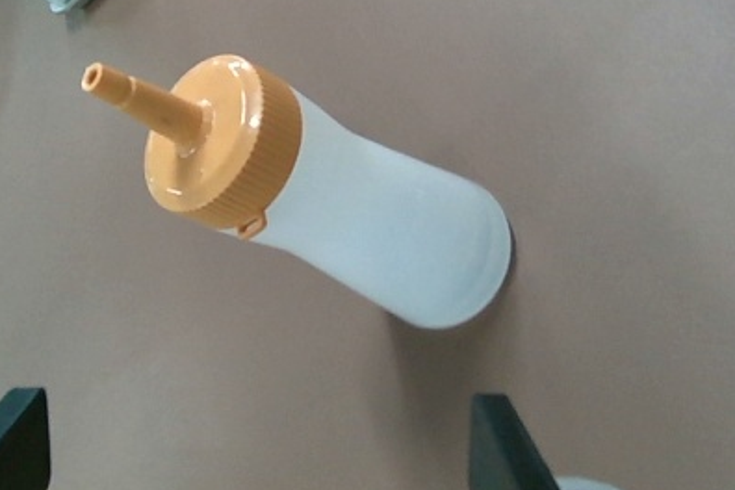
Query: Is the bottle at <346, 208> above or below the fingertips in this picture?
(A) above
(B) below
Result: (A) above
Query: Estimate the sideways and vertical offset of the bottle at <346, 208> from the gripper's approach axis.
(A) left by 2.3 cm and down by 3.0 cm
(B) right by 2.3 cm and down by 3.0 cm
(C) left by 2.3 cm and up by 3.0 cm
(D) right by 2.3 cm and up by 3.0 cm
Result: (D) right by 2.3 cm and up by 3.0 cm
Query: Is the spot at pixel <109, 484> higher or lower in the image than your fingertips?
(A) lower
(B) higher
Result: (A) lower
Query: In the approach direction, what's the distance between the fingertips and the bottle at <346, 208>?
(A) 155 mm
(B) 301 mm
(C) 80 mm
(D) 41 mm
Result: (C) 80 mm
